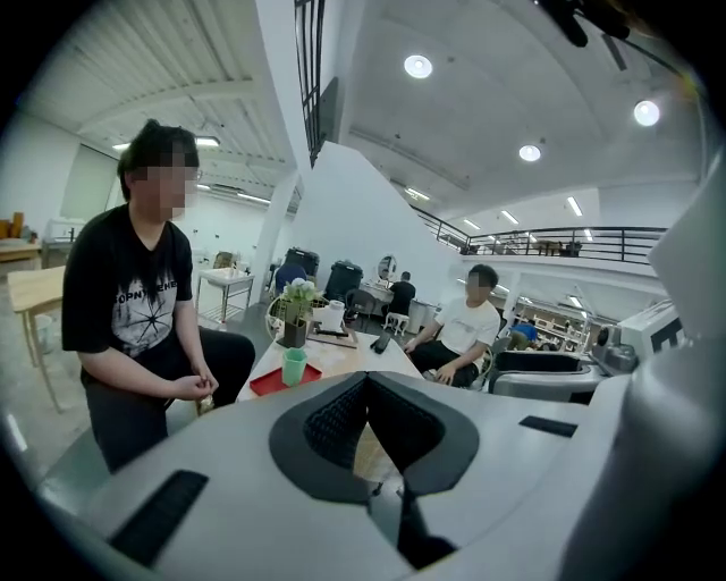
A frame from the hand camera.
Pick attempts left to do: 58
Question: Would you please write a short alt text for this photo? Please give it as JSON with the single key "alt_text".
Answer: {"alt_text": "Fisheye view of a bright indoor workspace with two people seated on either side of a table and others in the background."}

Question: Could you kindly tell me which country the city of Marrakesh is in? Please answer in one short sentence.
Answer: Marrakesh is in Morocco.

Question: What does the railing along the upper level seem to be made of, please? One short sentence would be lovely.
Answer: The railing seems to be made of dark metal.

Question: How much more distant from the viewpoint is the spot at pixel <355, 145> than the spot at pixel <410, 210>? Tell me briefly.
Answer: 67cm behind.

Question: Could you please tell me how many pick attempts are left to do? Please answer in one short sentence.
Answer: There are 58 pick attempts left to do.

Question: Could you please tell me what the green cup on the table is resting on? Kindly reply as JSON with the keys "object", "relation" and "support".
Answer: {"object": "green cup", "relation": "on", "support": "red tray"}

Question: I'd like the distance from the camera to the cup near <294, 367>. Answer in a sentence.
Answer: It's about 39cm away.

